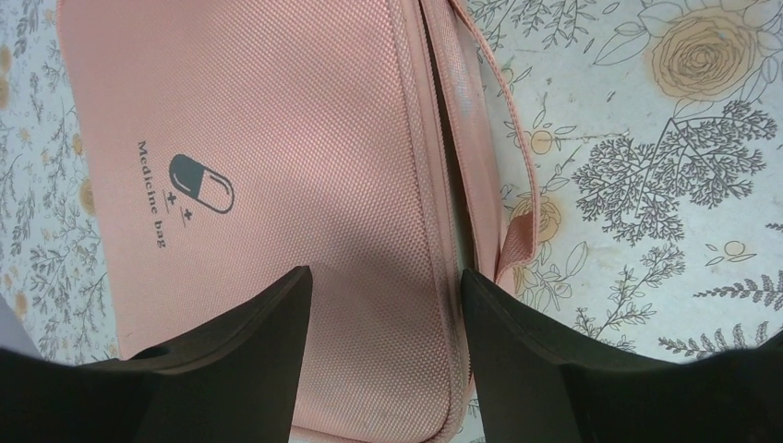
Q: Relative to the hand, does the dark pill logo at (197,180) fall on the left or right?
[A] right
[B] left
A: [B] left
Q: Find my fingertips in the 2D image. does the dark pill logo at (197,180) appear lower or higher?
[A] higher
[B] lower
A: [A] higher
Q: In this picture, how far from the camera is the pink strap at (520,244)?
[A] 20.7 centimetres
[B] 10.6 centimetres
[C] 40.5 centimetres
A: [A] 20.7 centimetres
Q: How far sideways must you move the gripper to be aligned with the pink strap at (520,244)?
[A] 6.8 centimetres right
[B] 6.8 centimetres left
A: [A] 6.8 centimetres right
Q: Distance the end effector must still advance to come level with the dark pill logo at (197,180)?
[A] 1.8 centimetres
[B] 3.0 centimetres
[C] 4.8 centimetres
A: [C] 4.8 centimetres
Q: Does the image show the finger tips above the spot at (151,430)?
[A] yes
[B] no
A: [A] yes
